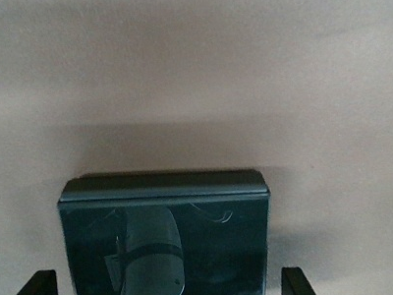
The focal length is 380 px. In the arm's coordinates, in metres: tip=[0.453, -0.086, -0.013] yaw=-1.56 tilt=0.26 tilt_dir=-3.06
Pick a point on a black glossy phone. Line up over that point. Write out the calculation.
Black glossy phone: pixel (164, 268)
Where the gripper would land: (169, 276)
Offset right in the image: about 0.000 m
Offset up in the image: about 0.022 m
Image right, in the arm's axes = (cos(yaw), sin(yaw)) = (cos(-1.56), sin(-1.56)) = (0.011, -1.000)
Image up, in the arm's axes = (-sin(yaw), cos(yaw)) = (1.000, 0.011)
Move = offset right * image right + offset up * image up = 0.000 * (0.011, -1.000) + 0.022 * (1.000, 0.011) = (0.022, 0.000) m
New position = tip + move = (0.453, -0.086) + (0.022, 0.000) = (0.475, -0.086) m
Length of the move = sqrt(0.022^2 + 0.000^2) = 0.022 m
Lined up before the move (within 0.02 m)? 0.022 >= 0.02, so no
